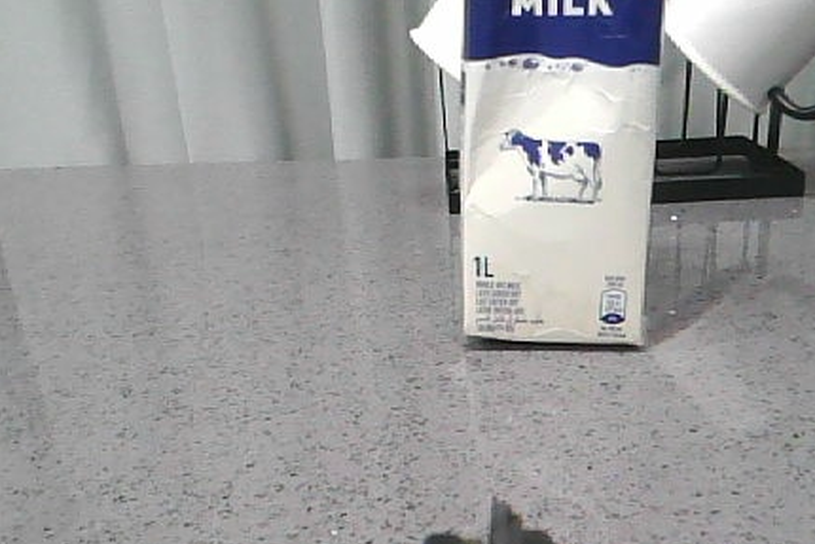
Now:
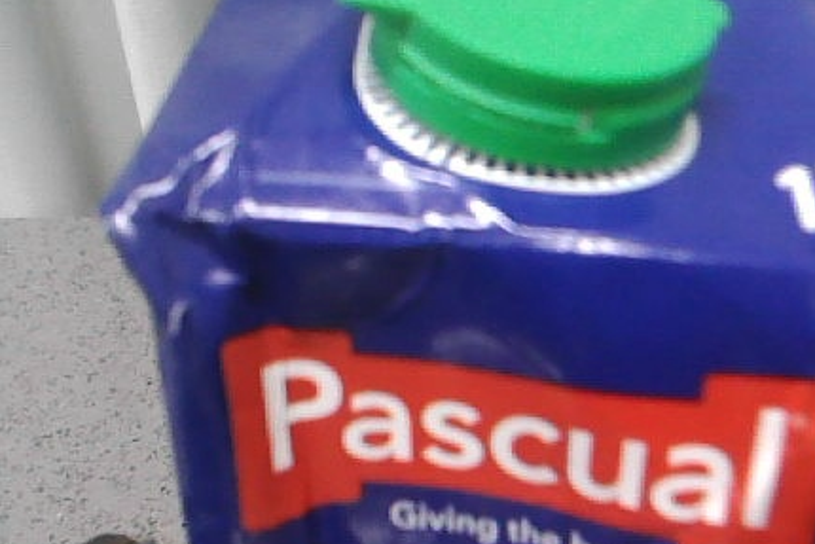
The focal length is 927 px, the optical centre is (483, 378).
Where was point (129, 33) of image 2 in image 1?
[328, 37]
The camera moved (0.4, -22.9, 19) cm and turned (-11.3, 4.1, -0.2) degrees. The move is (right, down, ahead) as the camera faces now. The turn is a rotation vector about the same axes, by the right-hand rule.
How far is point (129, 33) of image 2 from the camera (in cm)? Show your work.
In image 1: (328, 37)
Lens distortion: small
Without the rotation = (328, 37) rotated by (11.3, -4.1, 0.2) degrees = (241, -198)
Disparity in y = -198 - 33 = -231 px
Pixels from centre = -198 - 378 = -576 px
Depth = (focal length × move down - pixels from centre × move ahead) / disparity = (927 × (-22.9) - (-576) × 19) / (-231) = (-21228.3 - (-10944)) / (-231) = -10284.3 / (-231) = 44.5 cm
